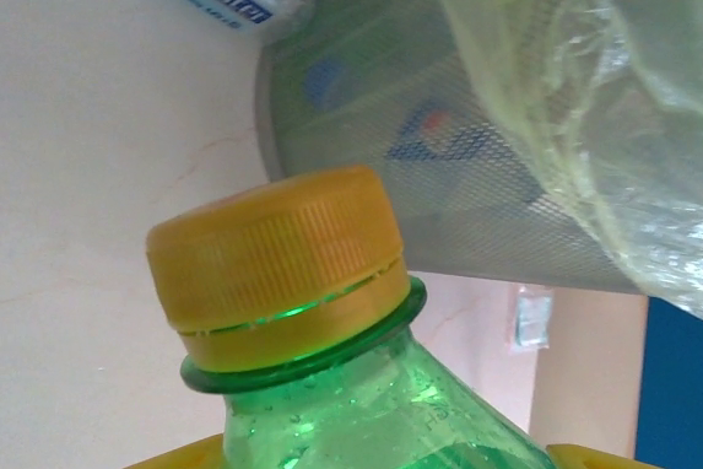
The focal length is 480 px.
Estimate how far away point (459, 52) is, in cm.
21.0
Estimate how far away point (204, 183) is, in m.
0.29
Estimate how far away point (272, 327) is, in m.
0.07
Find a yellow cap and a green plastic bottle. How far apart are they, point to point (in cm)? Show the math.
Yellow cap: pixel (271, 274), depth ≈ 6.4 cm
Green plastic bottle: pixel (369, 468), depth ≈ 7.2 cm
Gap across the image ≈ 3.1 cm
Depth gap = 7.2 − 6.4 = 0.8 cm
Total distance = √(gap across the image² + depth gap²) = √(3.1² + 0.8²) = 3.2 cm
